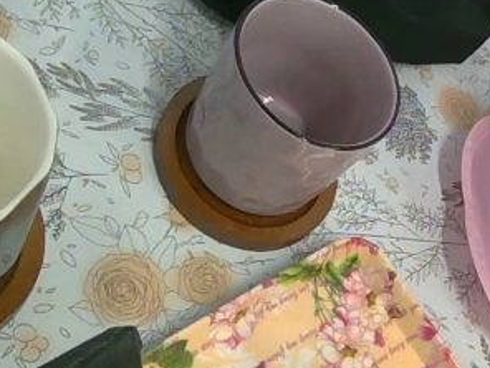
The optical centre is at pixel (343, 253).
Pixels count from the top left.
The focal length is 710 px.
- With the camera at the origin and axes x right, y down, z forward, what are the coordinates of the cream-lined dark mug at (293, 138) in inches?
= -0.9, -2.0, 12.5
